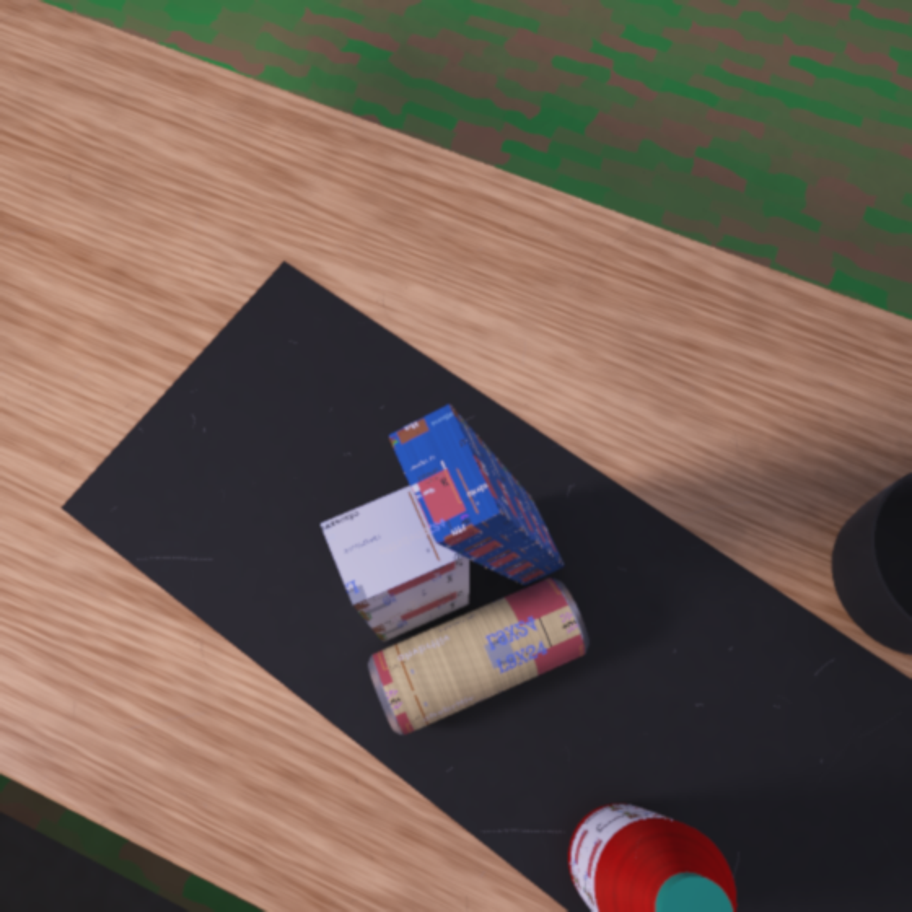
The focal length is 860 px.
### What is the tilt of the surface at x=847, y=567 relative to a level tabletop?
approximately 87 deg

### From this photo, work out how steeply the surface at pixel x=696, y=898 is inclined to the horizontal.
approximately 0 deg

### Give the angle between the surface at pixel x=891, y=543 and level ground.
approximately 0 deg

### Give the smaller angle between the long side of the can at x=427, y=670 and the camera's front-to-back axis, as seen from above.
approximately 69 deg

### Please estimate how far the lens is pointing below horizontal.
approximately 71 deg

